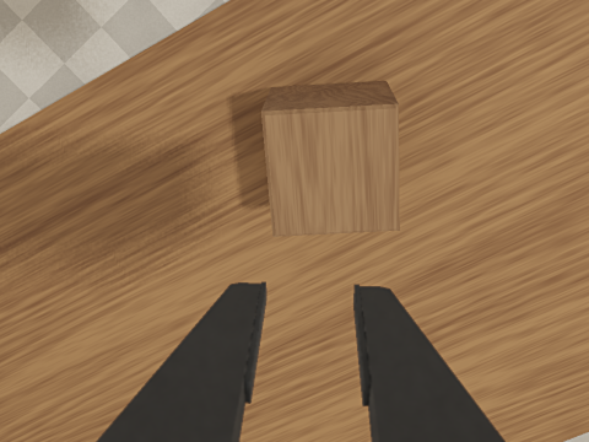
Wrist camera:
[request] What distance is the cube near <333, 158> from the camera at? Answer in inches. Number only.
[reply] 8.7
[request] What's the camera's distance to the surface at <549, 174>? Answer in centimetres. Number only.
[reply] 26.9
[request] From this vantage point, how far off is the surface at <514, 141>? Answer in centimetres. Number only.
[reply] 26.4
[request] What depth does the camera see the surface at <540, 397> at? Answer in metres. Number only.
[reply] 0.314
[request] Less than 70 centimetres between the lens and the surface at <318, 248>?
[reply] yes
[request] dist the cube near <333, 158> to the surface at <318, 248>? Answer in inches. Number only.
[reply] 2.9
